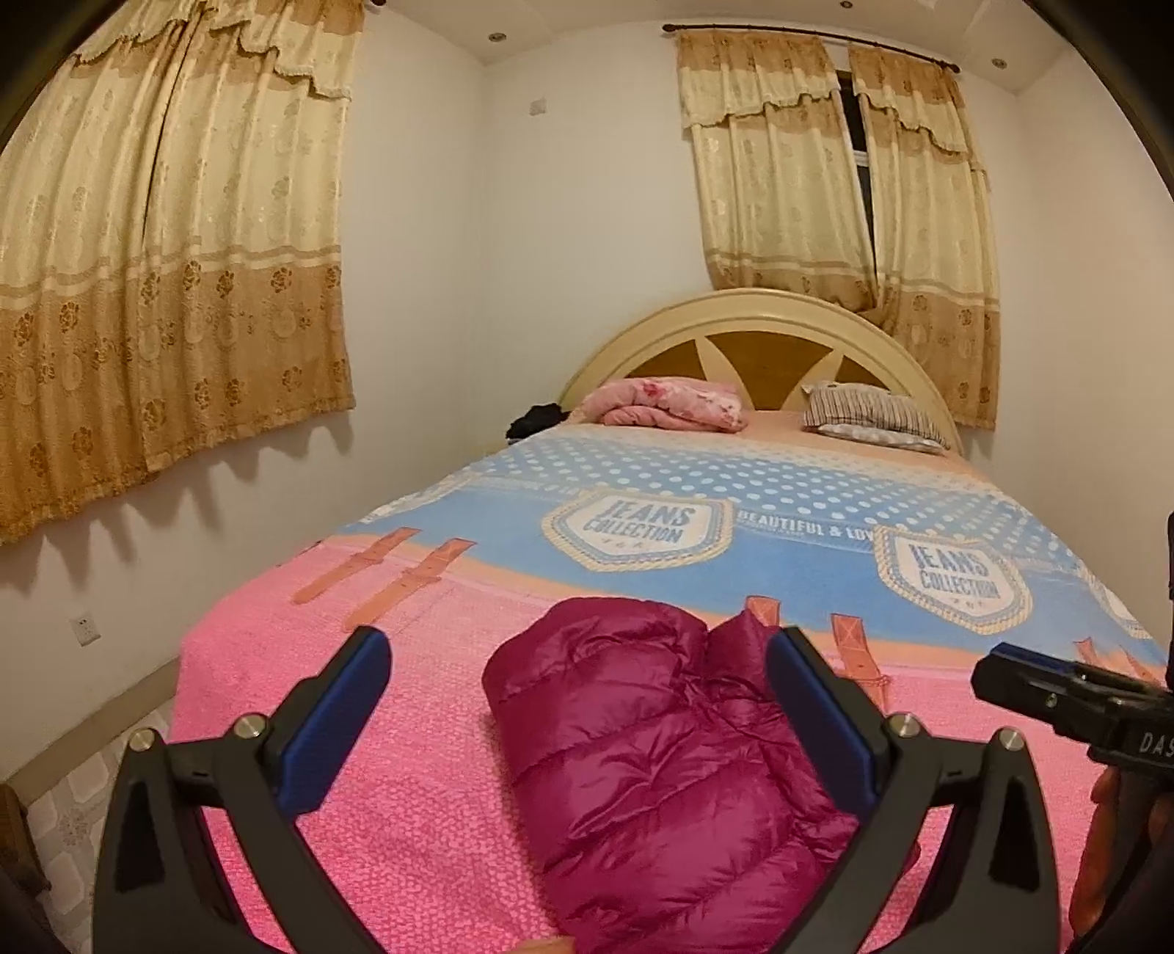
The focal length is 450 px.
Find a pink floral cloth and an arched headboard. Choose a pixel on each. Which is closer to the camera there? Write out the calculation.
Pink floral cloth: at (633, 402), depth ≈ 146.7 cm
Arched headboard: at (768, 343), depth ≈ 168.7 cm
Comparison: 146.7 < 168.7
Closer to the camera: pink floral cloth
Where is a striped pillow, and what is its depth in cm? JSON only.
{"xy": [833, 402], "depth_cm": 146.6}
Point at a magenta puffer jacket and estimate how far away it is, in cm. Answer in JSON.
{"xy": [682, 823], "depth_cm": 19.8}
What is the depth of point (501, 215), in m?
1.969
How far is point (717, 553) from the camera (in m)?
0.649
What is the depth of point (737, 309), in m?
1.691
